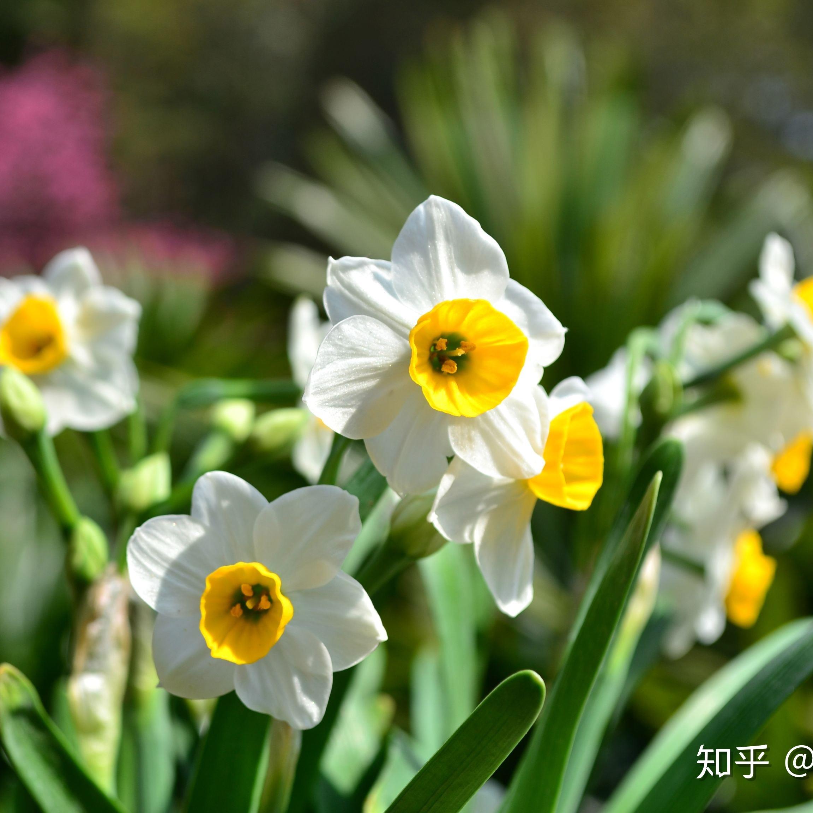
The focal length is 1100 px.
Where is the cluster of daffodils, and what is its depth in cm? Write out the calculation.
Position in the image: (743, 428)
Edge pixels: (677, 655), (790, 249)
Span in pixels = √((790 - 677)² + (655 - 249)²) = 421 px
Actual span ≈ 7.2 cm
Distance from the camera = focal length · actual span / span in pixels = 1100 · 7.2 / 421 = 18.8 cm
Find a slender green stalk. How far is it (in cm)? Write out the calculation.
Position in the image: (743, 356)
Edge pixels: (684, 386), (793, 329)
Span in pixels = √((793 - 684)² + (386 - 329)²) = 123 px
Actual span ≈ 2.0 cm
Distance from the camera = focal length · actual span / span in pixels = 1100 · 2.0 / 123 = 17.9 cm
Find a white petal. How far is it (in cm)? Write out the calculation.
Position in the image: (360, 378)
Edge pixels: (343, 434), (377, 319)
Span in pixels = √((377 - 343)² + (434 - 319)²) = 120 px
Actual span ≈ 1.5 cm
Distance from the camera = focal length · actual span / span in pixels = 1100 · 1.5 / 120 = 13.8 cm
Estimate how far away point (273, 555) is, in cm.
13.7
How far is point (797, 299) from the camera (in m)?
0.183
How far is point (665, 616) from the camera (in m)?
0.210
